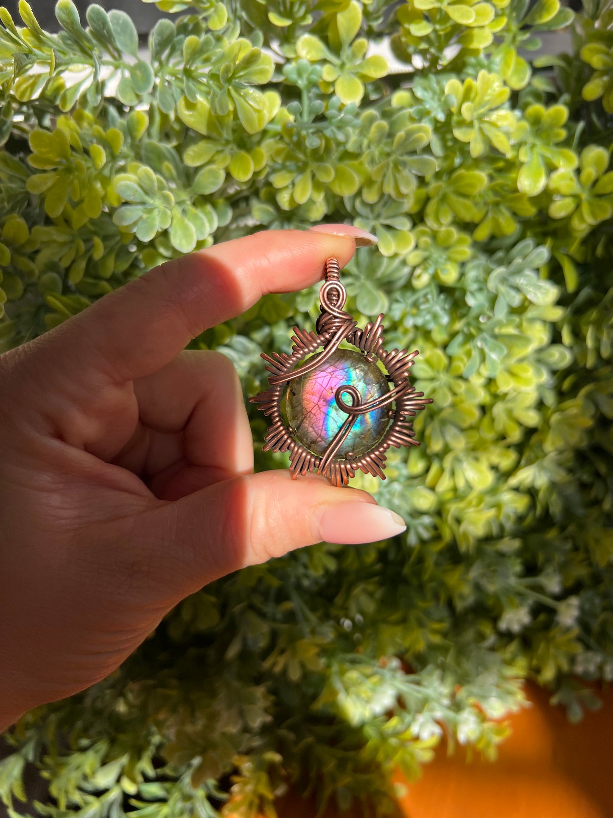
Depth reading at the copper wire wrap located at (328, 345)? 17.2 centimetres
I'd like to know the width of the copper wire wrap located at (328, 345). 4.0 centimetres
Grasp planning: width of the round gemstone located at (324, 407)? 2.4 centimetres
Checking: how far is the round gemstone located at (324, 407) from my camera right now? 16.9 centimetres
